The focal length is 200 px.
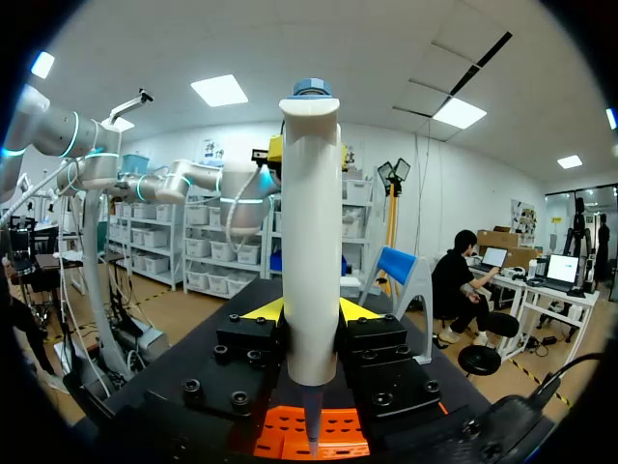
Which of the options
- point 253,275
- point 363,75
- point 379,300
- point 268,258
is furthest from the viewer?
point 253,275

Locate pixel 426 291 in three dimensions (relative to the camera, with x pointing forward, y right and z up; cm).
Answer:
(36.3, 23.6, -13.7)

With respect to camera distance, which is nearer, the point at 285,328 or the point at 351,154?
the point at 285,328

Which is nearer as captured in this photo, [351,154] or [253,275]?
[253,275]

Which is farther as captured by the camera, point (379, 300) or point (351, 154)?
point (351, 154)

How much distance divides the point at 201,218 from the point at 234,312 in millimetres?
1985

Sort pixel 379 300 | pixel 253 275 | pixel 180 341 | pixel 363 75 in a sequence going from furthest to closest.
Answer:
pixel 253 275 → pixel 363 75 → pixel 379 300 → pixel 180 341

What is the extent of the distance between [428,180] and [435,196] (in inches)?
10.97

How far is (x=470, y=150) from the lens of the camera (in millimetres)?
2668

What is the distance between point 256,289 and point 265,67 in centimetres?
207.3

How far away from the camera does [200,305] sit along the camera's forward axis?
2.04 m

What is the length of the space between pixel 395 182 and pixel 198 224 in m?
2.37

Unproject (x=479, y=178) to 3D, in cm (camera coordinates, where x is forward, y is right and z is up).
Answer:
(266.3, 296.1, 84.6)

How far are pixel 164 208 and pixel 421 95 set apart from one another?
11.707 feet

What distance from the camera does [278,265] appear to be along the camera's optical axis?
2186mm

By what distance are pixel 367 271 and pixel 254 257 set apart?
1.34 m

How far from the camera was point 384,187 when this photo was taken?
2477mm

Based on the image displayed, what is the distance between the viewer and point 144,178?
2.262 ft

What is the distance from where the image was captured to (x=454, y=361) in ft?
3.84

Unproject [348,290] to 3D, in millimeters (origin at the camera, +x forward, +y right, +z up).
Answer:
(892, 159, -295)

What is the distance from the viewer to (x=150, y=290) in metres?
2.04

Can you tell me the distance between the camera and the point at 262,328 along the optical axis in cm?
7.0

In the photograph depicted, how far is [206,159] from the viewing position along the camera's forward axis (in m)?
2.83
